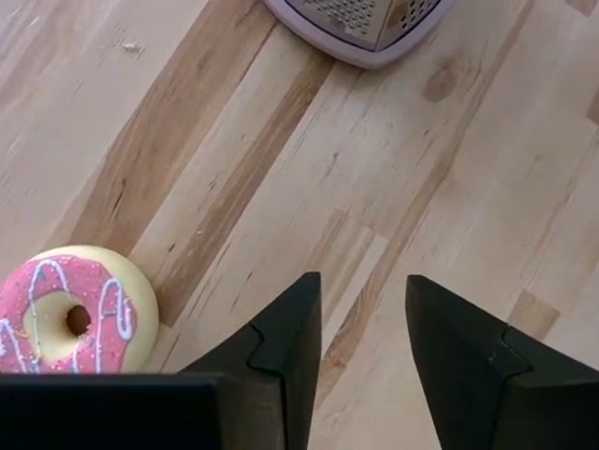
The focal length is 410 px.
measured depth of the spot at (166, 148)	26.8cm
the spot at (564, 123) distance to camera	28.6cm
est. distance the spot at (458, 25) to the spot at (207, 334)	27.8cm
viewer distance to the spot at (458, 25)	28.8cm
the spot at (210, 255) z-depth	26.3cm
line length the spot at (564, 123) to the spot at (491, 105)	6.0cm
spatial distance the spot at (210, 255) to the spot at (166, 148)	7.5cm
